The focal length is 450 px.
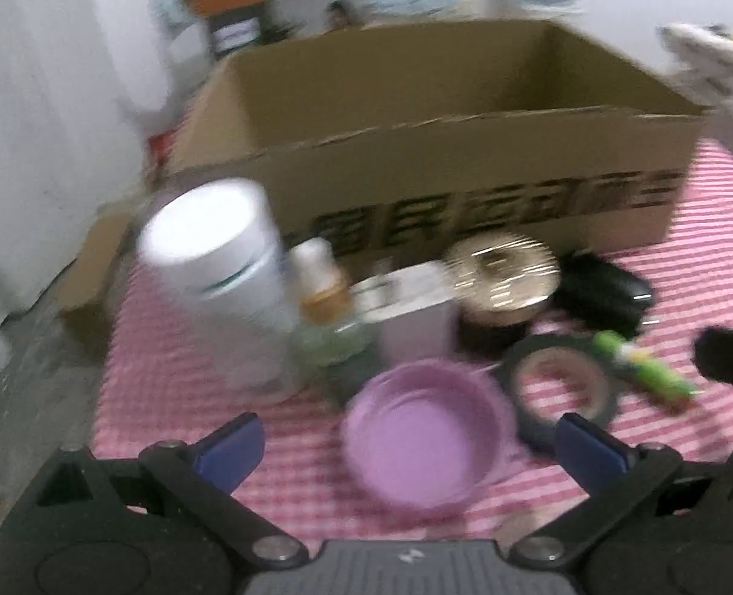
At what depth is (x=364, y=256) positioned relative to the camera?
0.24 metres

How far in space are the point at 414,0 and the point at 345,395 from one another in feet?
5.97

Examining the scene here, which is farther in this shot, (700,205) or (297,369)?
(700,205)

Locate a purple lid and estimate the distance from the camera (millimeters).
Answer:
[422, 438], 200 millimeters

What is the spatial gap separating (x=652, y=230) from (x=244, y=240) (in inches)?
10.16

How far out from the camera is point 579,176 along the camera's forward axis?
0.22 m

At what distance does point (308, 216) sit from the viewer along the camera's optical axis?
219mm

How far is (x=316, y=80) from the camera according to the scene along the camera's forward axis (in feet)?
1.18

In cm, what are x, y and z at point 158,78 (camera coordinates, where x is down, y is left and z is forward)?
(-82.0, 79.7, 142.7)

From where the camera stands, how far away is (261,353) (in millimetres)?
202

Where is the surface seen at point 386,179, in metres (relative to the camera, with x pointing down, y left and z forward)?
(-0.056, -0.009, 0.209)

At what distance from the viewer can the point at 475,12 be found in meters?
1.58

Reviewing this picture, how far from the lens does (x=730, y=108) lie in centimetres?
50.9

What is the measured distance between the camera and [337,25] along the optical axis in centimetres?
104.4

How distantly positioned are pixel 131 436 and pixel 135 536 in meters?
0.20

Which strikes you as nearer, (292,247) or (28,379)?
(292,247)

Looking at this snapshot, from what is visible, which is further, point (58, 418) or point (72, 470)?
point (58, 418)

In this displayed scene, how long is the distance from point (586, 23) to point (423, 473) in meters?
2.08
